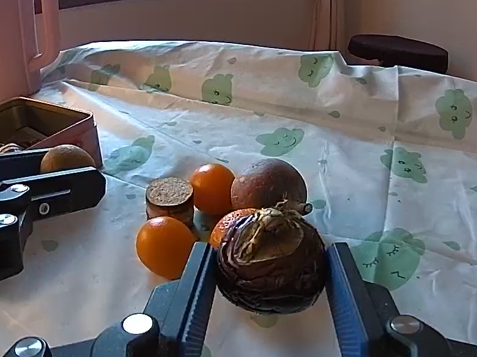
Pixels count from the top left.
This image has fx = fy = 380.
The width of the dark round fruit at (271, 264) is 1.3 inches.
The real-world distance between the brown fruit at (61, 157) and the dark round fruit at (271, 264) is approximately 4.5 inches.
